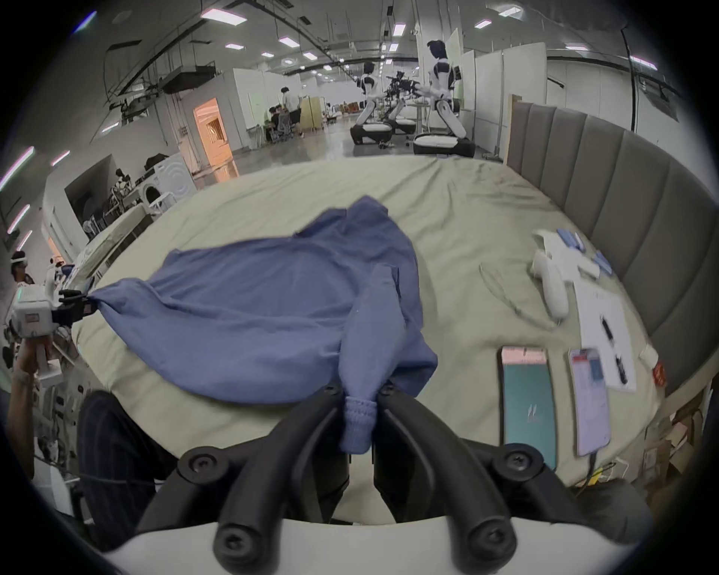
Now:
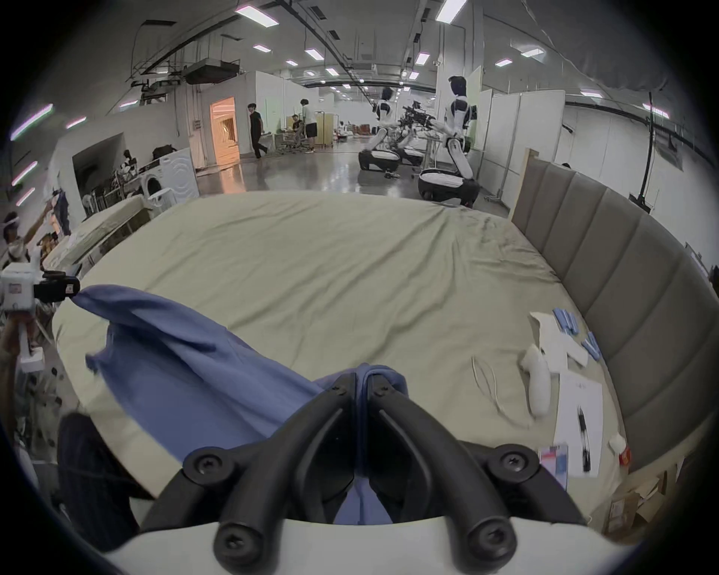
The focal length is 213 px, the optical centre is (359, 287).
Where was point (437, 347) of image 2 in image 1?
[442, 259]
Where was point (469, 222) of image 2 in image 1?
[463, 167]
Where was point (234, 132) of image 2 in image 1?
[223, 131]
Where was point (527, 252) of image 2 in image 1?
[525, 187]
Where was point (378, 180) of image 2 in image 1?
[374, 152]
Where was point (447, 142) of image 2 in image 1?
[435, 104]
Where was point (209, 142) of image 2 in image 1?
[199, 145]
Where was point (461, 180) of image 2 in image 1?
[455, 139]
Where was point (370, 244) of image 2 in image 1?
[367, 190]
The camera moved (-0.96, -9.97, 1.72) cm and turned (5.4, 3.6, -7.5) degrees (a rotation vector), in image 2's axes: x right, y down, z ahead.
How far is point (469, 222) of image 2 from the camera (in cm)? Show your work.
Match in image 1: (463, 167)
Lens distortion: too large to triangulate
Depth ≈ 76.0 cm
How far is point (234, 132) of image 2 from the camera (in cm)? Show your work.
Match in image 1: (223, 131)
Lens distortion: too large to triangulate
Depth ≈ 527.3 cm
